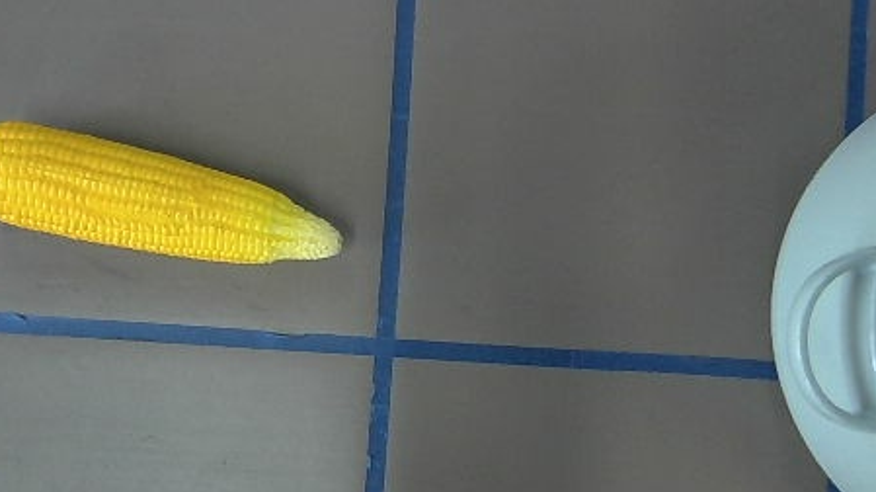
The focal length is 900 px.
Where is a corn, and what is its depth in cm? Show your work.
Position in the image: (139, 192)
Endpoints: (145, 252), (166, 154)
Size in the image = √((166 - 145)² + (252 - 154)²) = 100 px
Actual size ≈ 4.9 cm
Depth = focal length · actual size / size in the image = 900 · 4.9 / 100 = 44.1 cm
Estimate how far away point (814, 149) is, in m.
0.479
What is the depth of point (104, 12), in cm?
48.1
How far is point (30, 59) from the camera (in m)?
0.480
